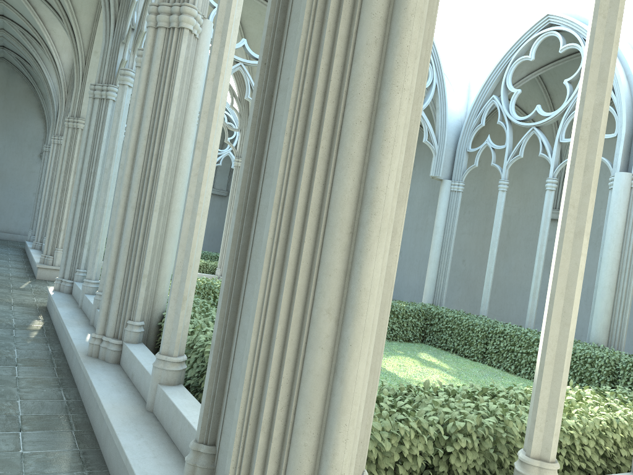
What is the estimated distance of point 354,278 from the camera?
7.32ft

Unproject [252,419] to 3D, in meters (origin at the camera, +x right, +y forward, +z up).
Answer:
(-0.27, 2.29, -0.76)

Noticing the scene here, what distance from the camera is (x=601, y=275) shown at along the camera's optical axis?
391 inches

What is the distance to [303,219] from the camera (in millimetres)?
2303

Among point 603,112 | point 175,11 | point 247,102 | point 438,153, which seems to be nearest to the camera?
point 603,112

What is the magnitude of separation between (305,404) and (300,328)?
0.31m

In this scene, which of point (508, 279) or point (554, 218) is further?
point (508, 279)

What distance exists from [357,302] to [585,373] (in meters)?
8.41

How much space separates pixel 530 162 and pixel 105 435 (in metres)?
15.9

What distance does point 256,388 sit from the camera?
7.52 feet

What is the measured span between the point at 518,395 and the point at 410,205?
18.0 m

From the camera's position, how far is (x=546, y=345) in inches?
129

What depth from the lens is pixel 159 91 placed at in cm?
566

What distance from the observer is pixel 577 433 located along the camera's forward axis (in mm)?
3966

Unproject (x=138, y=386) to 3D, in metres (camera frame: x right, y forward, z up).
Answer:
(-1.55, 4.76, -1.29)

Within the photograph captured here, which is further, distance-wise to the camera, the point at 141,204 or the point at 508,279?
the point at 508,279

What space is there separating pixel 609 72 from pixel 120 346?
190 inches

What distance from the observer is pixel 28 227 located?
24653mm

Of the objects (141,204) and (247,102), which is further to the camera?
(247,102)

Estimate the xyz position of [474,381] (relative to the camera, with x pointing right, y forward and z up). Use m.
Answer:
(2.58, 8.96, -2.36)

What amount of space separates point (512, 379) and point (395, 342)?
2.86 meters

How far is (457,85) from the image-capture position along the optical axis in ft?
49.3

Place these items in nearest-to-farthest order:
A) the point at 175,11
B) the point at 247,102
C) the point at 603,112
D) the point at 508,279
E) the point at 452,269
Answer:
the point at 603,112, the point at 175,11, the point at 247,102, the point at 508,279, the point at 452,269
